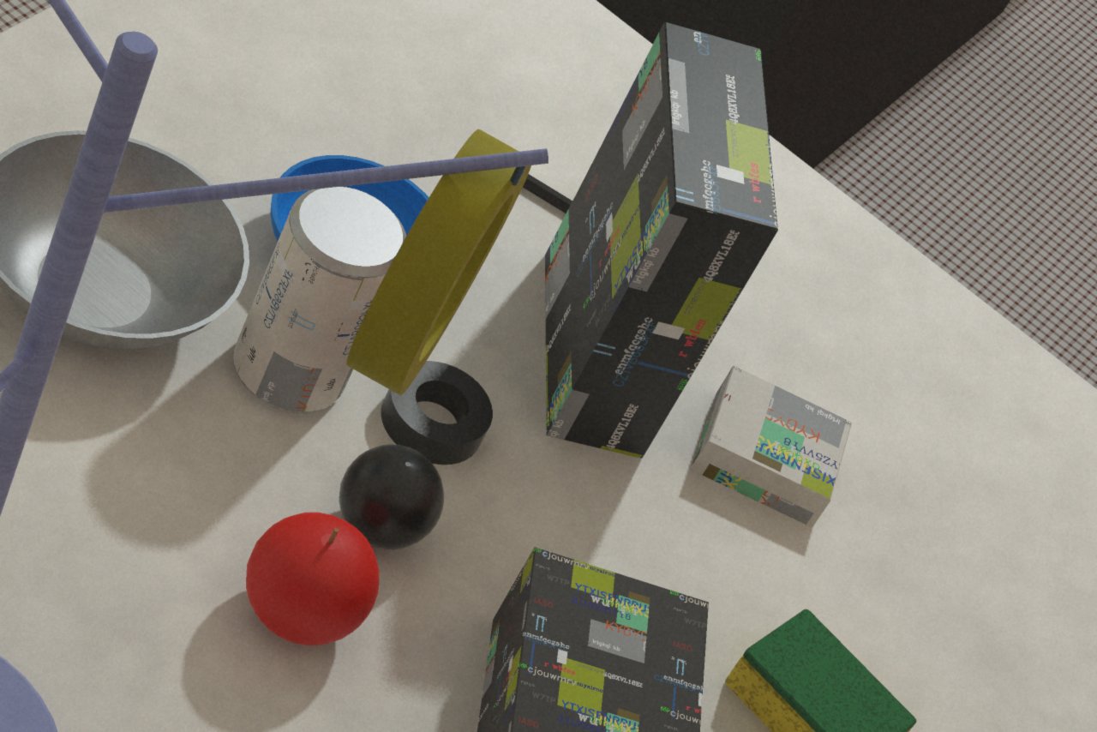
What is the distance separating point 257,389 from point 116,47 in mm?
563

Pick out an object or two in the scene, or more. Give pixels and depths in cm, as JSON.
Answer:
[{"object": "ball", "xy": [392, 496], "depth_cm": 141.5}]

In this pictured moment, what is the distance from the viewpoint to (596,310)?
151.6cm

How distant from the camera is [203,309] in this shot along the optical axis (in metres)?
1.491

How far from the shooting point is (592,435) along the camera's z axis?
1.554 m

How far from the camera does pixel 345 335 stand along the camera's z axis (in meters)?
1.451

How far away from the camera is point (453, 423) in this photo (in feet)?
5.038

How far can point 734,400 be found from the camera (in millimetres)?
1590

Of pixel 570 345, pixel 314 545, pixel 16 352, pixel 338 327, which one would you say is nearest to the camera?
pixel 16 352

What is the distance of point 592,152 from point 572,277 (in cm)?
18.0

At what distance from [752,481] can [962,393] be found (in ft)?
0.683

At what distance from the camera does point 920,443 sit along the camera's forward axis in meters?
1.666

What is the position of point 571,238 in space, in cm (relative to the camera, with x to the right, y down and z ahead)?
(1.4, -7.6, 160.5)

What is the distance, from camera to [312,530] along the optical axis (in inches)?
53.67

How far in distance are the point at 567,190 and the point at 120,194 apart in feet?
1.019

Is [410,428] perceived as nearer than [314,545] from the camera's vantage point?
No

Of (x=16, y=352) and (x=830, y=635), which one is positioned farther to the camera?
(x=830, y=635)

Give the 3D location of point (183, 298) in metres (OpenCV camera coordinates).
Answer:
(-0.206, -0.038, 1.509)
